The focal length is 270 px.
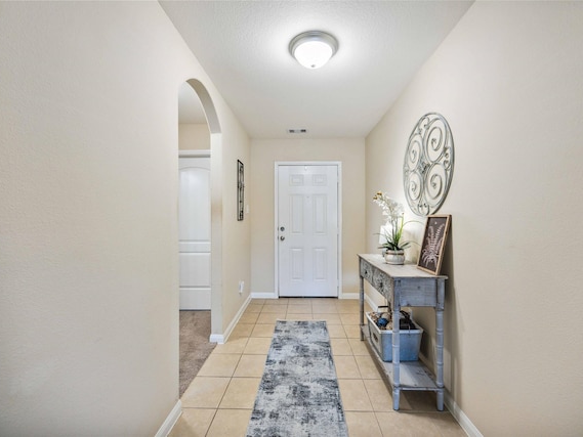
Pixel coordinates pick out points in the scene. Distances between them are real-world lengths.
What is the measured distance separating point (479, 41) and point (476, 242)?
1.04 metres

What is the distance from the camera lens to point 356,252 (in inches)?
155

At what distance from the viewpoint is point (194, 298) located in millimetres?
3480

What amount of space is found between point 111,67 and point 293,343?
242cm

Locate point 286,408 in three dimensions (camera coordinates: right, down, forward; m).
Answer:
(-0.03, 1.20, 1.69)

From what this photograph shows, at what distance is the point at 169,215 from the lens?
158 cm

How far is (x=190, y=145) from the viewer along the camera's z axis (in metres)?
3.42

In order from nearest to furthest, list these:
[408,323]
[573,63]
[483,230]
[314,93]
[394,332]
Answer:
1. [573,63]
2. [483,230]
3. [394,332]
4. [408,323]
5. [314,93]

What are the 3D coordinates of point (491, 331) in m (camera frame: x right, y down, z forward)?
(0.97, 0.55, 1.28)

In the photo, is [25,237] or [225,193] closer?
[25,237]

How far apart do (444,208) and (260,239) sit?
2.71 metres

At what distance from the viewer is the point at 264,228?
3.98 m

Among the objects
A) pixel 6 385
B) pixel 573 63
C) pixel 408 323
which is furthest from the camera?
pixel 408 323

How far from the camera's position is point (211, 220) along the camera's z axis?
263 cm

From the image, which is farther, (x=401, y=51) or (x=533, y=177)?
(x=401, y=51)

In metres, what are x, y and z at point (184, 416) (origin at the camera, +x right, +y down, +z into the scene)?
(-0.65, 1.21, 1.65)

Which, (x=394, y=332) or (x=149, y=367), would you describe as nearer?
(x=149, y=367)

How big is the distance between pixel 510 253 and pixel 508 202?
23cm

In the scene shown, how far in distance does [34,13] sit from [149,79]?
595 mm

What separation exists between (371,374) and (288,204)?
2456 millimetres

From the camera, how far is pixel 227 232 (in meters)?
2.81

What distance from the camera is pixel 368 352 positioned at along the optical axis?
2373 millimetres

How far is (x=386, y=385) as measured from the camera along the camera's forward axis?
6.28ft
